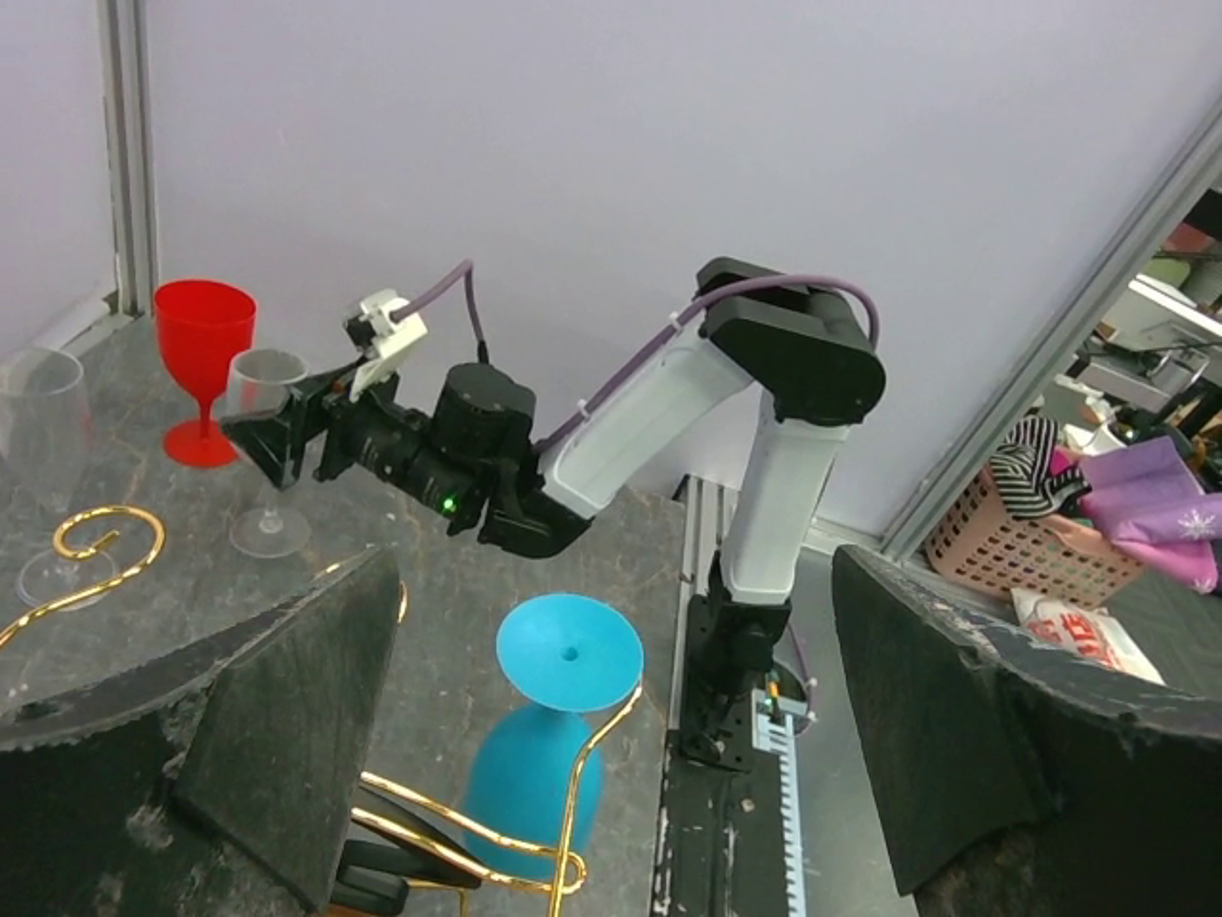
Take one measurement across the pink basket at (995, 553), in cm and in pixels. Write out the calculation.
True size ≈ 23.4 cm
Edge pixels: (948, 513), (1104, 601)
Apparent size = √((1104 - 948)² + (601 - 513)²) = 179 px
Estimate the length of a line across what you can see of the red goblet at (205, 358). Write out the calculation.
True size ≈ 18.3 cm
Edge pixels: (205, 281), (205, 467)
Apparent size = 467 - 281 = 186 px
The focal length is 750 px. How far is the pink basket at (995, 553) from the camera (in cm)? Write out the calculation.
Depth = focal length · true size / apparent size = 750 · 23.4 / 179 = 98.0 cm
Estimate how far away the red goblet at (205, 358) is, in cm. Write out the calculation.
Depth = focal length · true size / apparent size = 750 · 18.3 / 186 = 73.8 cm
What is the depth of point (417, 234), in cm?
84.3
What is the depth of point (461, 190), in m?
0.81
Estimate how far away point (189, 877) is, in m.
0.08
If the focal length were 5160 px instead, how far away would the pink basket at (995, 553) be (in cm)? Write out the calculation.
Depth = focal length · true size / apparent size = 5160 · 23.4 / 179 = 674.5 cm
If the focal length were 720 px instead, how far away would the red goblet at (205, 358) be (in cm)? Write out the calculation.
Depth = focal length · true size / apparent size = 720 · 18.3 / 186 = 70.8 cm
